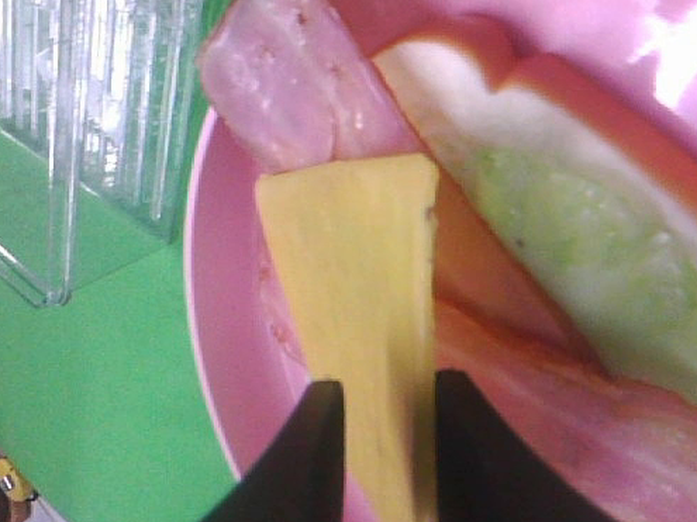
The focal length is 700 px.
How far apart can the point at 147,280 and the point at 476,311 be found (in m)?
0.168

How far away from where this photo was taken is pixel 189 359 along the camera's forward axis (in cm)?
27.2

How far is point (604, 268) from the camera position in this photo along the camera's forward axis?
0.424 feet

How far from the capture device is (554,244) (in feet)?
0.435

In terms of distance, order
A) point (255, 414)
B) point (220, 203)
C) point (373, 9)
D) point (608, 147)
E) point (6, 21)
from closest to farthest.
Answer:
point (608, 147), point (373, 9), point (220, 203), point (255, 414), point (6, 21)

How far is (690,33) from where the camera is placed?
0.427ft

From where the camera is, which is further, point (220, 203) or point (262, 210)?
point (220, 203)

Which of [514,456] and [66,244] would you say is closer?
[514,456]

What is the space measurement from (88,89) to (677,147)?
20.4 centimetres

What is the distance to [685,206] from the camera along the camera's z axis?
0.124 metres

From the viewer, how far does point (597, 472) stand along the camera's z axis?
0.138 metres

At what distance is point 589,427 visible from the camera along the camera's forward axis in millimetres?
136

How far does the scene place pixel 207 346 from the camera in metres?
0.209

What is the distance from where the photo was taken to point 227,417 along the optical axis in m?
0.213

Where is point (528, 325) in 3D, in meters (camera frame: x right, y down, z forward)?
(0.035, 0.013, 0.137)

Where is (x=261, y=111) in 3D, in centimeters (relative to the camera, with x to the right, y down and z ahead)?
(-2.0, -3.5, 16.4)

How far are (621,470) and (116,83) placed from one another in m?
0.201

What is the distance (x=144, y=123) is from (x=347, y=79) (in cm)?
11.8

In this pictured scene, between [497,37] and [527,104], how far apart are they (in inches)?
0.86

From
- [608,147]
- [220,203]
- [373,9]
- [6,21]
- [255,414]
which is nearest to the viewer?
[608,147]

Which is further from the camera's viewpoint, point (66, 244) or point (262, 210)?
point (66, 244)

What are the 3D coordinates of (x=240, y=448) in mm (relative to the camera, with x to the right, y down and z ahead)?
(-32, 56, 214)

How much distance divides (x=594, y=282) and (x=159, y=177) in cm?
16.5
